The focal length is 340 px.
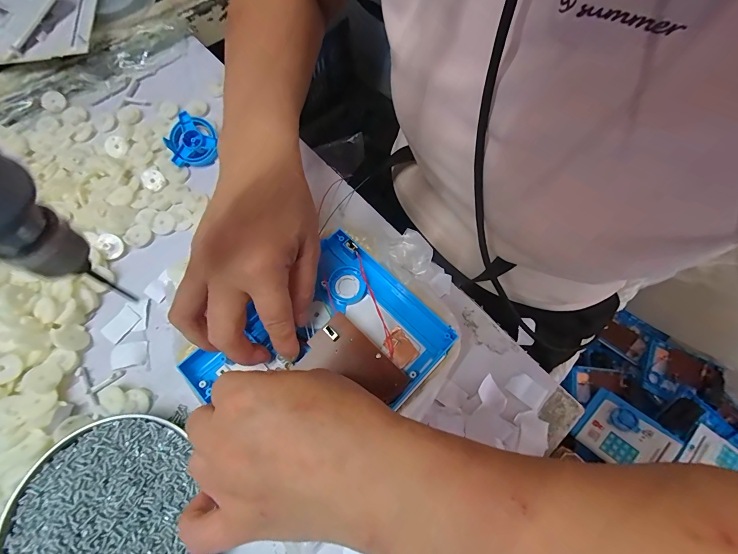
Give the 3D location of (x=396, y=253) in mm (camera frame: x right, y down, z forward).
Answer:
(24, -20, 283)

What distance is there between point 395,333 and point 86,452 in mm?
232

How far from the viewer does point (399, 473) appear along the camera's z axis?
13.6 centimetres

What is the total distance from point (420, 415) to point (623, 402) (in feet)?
2.35

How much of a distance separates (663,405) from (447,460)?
88.1cm

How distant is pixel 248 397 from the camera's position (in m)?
0.16

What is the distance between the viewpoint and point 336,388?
0.541 ft

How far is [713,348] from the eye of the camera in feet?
2.25

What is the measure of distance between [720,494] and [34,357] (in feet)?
1.43

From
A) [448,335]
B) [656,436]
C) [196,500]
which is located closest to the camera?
[196,500]

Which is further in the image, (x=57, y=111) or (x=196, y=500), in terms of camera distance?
(x=57, y=111)

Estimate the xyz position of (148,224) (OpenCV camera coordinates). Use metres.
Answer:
(-0.211, -0.051, 0.322)

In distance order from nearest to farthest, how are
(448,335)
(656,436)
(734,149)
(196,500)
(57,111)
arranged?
(734,149), (196,500), (448,335), (57,111), (656,436)

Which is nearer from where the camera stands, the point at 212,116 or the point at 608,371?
the point at 212,116

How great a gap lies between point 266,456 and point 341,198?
256mm

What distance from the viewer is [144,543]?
0.728 feet

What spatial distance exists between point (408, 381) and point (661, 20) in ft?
0.77

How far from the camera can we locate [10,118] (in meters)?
0.37

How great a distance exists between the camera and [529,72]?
0.622 ft

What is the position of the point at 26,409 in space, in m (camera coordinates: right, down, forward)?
(-0.256, 0.099, 0.251)

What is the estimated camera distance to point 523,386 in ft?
0.92

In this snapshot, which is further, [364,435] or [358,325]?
[358,325]

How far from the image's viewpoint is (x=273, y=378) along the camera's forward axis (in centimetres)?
16.9
